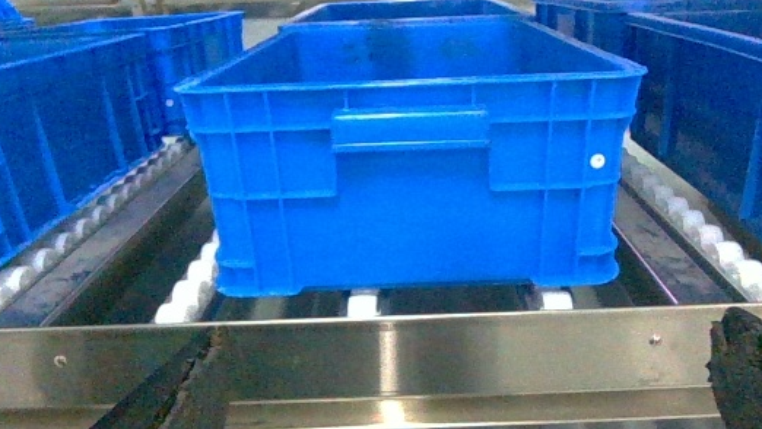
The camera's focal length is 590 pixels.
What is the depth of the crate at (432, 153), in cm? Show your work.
Real size: about 29.4 cm
Endpoints: (203, 161), (621, 147)
Size in the image = sqrt((621 - 203)^2 + (161 - 147)^2) = 418 px
Depth = focal length * real size / size in the image = 590 * 29.4 / 418 = 41.5 cm
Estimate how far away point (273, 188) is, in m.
0.416
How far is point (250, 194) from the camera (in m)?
0.418
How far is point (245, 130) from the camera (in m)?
0.395
